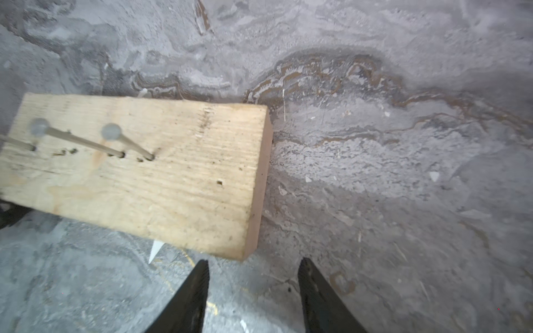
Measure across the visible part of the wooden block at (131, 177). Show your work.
Real span ≈ 8.1 cm
Opposite edges: (123, 231), (143, 98)
Span in pixels = √((143 - 123)² + (231 - 98)²) = 134 px
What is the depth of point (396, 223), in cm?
11.6
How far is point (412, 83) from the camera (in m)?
0.13
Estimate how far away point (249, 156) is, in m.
0.10
